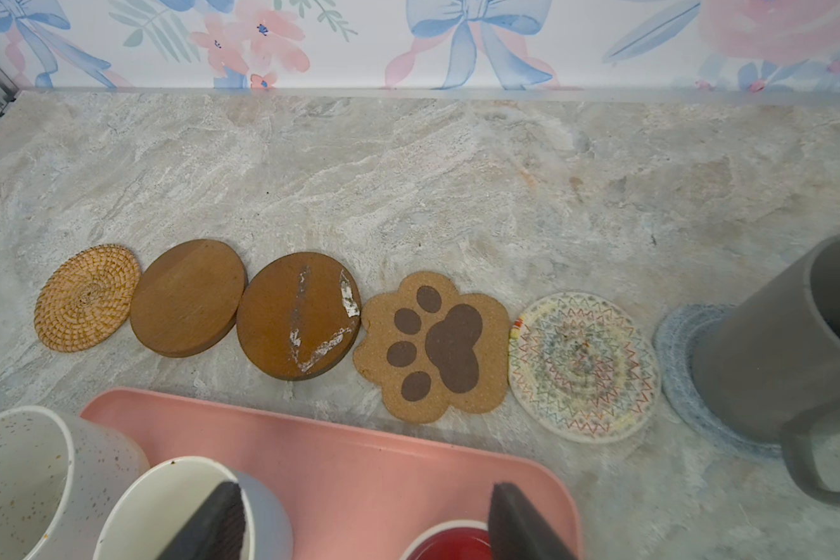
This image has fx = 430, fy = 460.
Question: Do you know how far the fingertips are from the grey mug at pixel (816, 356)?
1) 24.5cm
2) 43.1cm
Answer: 1

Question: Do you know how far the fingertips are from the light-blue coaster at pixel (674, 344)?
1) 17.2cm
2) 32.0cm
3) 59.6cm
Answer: 2

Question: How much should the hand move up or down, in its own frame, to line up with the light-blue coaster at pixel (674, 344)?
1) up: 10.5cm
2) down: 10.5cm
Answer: 2

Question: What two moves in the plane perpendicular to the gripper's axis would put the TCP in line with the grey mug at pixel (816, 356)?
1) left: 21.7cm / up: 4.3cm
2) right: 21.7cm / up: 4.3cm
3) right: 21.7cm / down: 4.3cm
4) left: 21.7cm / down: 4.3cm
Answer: 3

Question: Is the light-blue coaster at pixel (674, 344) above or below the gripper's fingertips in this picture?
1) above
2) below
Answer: 1

